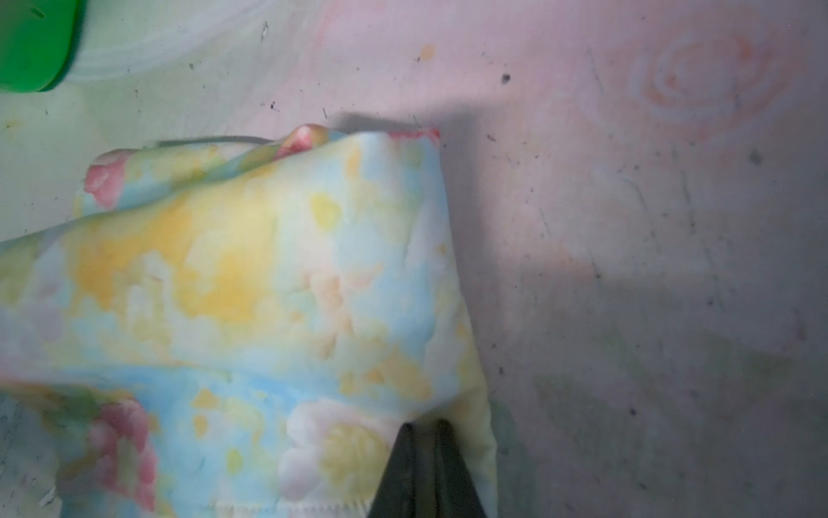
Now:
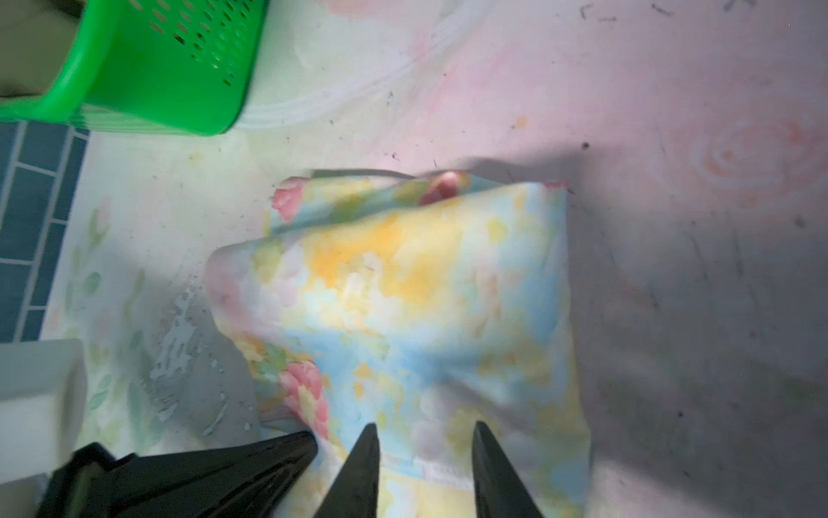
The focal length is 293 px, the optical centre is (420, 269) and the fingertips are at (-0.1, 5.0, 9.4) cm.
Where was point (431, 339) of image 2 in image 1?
[271, 364]
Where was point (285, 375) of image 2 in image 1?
[97, 425]
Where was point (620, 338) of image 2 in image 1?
[558, 322]
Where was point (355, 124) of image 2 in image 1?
[223, 67]
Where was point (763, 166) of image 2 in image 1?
[711, 92]
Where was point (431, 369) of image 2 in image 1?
[292, 388]
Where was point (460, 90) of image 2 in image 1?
[352, 15]
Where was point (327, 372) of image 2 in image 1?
[156, 410]
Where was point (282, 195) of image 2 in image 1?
[98, 173]
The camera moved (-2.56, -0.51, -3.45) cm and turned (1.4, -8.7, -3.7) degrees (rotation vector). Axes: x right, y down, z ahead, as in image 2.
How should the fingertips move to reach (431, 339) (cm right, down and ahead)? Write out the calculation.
Same point in image 1: (271, 364)
Lens distortion: small
Corrected for the turn = (271, 364) rotated by (-1.4, 8.7, 3.7) degrees = (317, 358)
Disparity in x = 317 - 431 = -114 px
Pixels from centre = 317 - 420 = -103 px
Depth = (focal length * move right - pixels from centre * move ahead) / disparity = (293 * (-2.56) - (-103) * (-3.45)) / (-114) = (-750.08 - 355.35) / (-114) = -1105.43 / (-114) = 9.7 cm
Right of the camera = (x - centre x) * depth / focal length = (431 - 420) * 9.7 / 293 = 0.4 cm
Down from the camera = (y - centre y) * depth / focal length = (339 - 269) * 9.7 / 293 = 2.3 cm
Offset = (right, down, depth) - fingertips = (0.4, 2.3, 9.7) - (-0.1, 5.0, 9.4) = (0.5, -2.7, 0.3) cm
Between the fingers? no
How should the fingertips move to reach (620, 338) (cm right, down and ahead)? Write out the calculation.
Same point in image 1: (558, 322)
Lens distortion: small
Corrected for the turn = (558, 322) rotated by (-1.4, 8.7, 3.7) degrees = (613, 346)
Disparity in y = 346 - 338 = 8 px, too small to triangulate
Depth: about 11.9 cm
Right of the camera: about 8.1 cm
Down from the camera: about 2.6 cm
Offset = (right, down, depth) - fingertips = (8.1, 2.6, 11.9) - (-0.1, 5.0, 9.4) = (8.2, -2.4, 2.5) cm
Between the fingers? no
